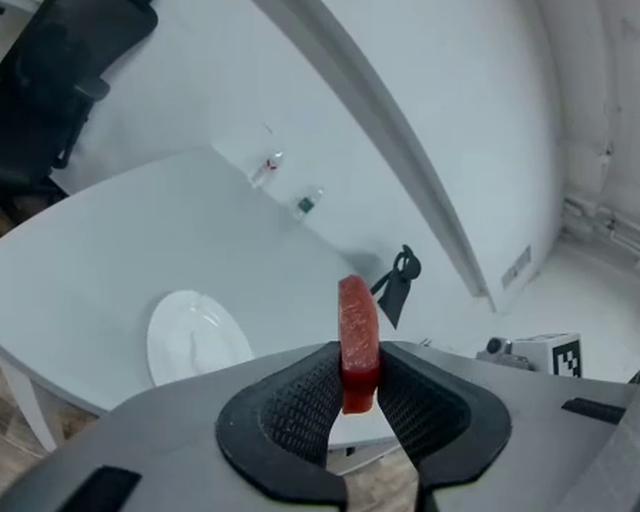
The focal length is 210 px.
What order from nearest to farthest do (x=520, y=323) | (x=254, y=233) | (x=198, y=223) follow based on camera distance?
(x=198, y=223) < (x=254, y=233) < (x=520, y=323)

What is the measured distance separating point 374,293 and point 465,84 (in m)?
1.252

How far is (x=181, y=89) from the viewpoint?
0.708 metres

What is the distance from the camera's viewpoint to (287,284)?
0.514 meters

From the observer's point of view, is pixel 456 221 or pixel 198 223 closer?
pixel 198 223

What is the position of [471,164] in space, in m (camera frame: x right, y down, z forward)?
(0.914, -0.557, 1.049)

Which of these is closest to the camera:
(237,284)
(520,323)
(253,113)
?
(237,284)

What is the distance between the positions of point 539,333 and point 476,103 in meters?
2.841

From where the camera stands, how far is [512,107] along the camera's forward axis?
2.890 feet

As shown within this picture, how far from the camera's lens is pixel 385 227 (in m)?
1.319

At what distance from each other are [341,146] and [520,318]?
10.237ft

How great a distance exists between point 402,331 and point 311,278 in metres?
1.742

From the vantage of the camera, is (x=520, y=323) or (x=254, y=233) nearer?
(x=254, y=233)

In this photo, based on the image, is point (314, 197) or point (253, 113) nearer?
point (253, 113)

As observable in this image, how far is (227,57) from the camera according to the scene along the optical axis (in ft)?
2.235

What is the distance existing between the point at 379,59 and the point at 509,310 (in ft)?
10.776

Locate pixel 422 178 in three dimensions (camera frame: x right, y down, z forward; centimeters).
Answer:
(63.2, -48.0, 118.8)

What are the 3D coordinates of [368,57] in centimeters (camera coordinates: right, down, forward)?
(17.2, -82.0, 66.8)

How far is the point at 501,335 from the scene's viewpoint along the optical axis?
2200 millimetres

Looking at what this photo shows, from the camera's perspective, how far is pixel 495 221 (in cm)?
137.4

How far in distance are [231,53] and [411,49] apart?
2.599 ft

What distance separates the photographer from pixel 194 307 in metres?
0.256

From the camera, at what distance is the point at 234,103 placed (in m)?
0.795
